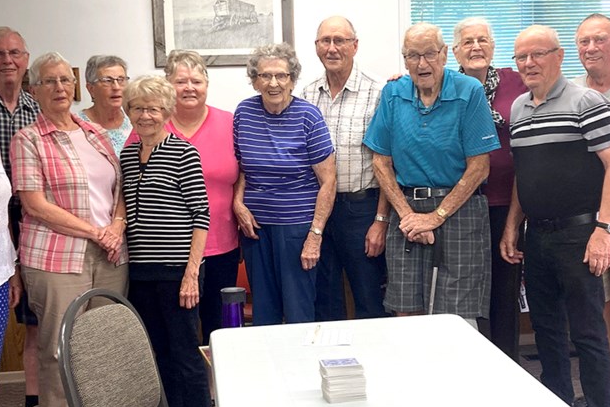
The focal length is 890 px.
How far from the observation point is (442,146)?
10.9 ft

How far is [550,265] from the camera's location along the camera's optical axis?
3313mm

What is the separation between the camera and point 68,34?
5.05m

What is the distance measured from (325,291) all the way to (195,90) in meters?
0.96

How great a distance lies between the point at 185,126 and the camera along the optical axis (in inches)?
135

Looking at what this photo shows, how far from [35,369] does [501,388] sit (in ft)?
8.00

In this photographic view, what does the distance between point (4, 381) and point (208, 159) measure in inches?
72.9

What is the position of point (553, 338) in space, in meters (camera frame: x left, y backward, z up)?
(-0.96, -3.43, -0.52)

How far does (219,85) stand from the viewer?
516cm

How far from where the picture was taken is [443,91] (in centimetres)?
330

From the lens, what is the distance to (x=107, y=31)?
5.08 metres

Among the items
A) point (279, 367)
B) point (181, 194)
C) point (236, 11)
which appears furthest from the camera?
point (236, 11)

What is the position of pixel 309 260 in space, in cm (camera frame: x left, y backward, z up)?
(-2, -343, -22)

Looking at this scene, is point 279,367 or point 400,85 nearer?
point 279,367

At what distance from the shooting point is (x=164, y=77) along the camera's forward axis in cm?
316

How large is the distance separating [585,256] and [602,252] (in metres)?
0.07

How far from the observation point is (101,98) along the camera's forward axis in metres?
3.58

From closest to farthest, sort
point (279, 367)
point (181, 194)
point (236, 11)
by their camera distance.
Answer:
point (279, 367), point (181, 194), point (236, 11)

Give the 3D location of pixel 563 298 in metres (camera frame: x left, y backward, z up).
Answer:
(-0.98, -3.35, -0.36)

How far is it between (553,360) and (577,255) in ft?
1.54

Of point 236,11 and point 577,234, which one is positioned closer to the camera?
point 577,234

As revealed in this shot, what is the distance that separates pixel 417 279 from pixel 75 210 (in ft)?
4.27
